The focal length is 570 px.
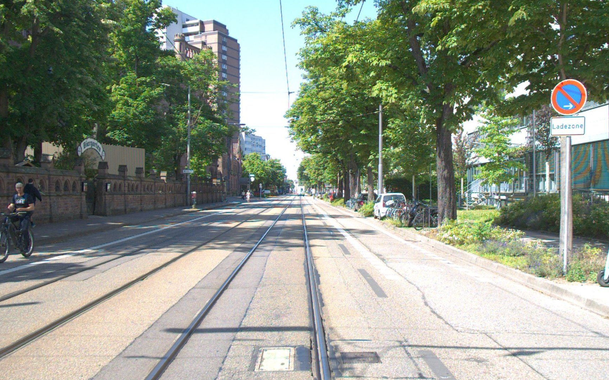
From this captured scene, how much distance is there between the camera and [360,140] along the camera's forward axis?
39.0 metres

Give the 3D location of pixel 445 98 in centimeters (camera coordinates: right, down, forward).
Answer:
(463, -288, 1865)

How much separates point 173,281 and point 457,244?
8935 mm

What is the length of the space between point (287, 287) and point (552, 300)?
13.4 feet

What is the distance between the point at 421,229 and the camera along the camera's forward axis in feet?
72.5

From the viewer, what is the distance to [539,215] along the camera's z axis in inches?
861

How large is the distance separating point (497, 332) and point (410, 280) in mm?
3726

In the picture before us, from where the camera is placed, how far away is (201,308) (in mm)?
7620

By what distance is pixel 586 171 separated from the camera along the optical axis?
30732mm

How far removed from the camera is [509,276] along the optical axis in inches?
442

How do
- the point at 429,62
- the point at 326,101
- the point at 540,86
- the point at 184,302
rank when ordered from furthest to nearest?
the point at 326,101 → the point at 429,62 → the point at 540,86 → the point at 184,302

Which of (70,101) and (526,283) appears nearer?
(526,283)

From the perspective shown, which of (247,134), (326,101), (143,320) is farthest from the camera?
(247,134)

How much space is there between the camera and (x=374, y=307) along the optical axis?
25.4 ft

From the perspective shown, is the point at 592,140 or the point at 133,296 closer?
the point at 133,296

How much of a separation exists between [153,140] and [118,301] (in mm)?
45906

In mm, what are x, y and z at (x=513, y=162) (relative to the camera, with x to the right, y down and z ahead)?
(13009, -1624, 35353)

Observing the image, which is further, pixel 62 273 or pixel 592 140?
pixel 592 140

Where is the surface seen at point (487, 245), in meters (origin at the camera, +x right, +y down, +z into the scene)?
(4.51, 1.32, 13.98)

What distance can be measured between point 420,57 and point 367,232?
21.4 feet

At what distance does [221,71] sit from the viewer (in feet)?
207

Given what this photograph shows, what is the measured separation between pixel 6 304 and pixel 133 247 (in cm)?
859

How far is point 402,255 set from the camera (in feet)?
46.4
